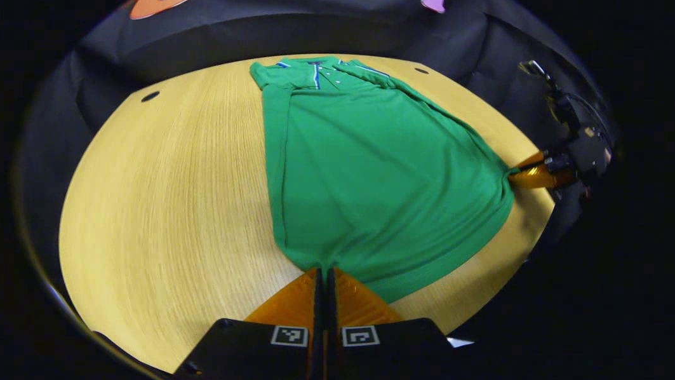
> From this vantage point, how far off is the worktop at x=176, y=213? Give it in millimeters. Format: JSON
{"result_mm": 140}
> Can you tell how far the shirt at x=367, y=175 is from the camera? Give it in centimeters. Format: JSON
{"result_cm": 19.5}
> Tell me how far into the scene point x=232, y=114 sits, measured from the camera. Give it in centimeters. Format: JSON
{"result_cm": 23.9}
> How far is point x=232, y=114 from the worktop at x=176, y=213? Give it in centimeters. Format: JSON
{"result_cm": 17.5}
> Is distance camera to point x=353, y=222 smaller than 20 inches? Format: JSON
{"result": true}
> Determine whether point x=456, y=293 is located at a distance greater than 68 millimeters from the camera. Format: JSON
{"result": true}
